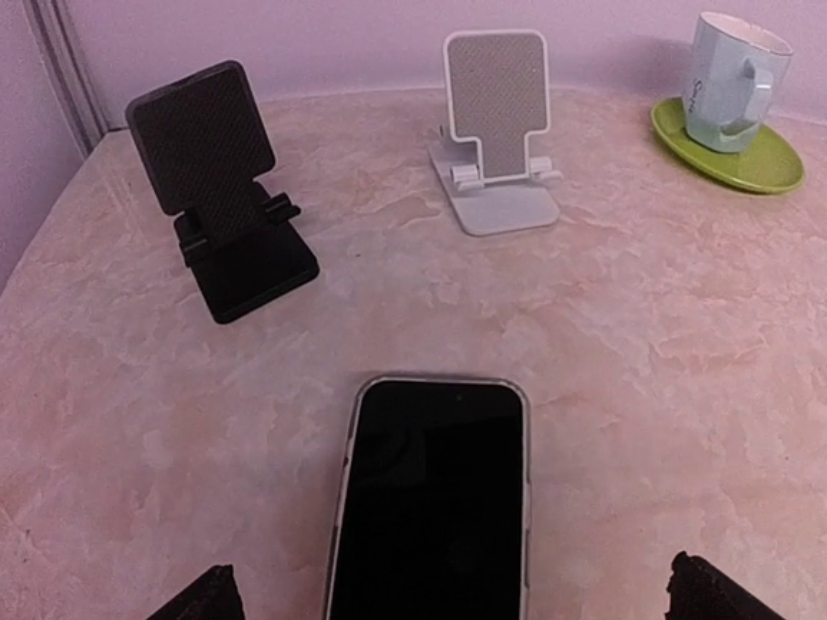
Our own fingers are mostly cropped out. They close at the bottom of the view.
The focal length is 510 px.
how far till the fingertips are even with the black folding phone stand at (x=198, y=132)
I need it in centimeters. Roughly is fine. I'd say 19 cm.
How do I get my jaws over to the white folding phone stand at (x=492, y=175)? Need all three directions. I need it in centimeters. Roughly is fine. The move is 3 cm to the right, 5 cm up and 26 cm forward.
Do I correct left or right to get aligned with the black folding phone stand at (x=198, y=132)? For the black folding phone stand at (x=198, y=132), it's left.
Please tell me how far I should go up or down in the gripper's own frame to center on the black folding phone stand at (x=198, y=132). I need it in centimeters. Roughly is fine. Approximately 9 cm up.
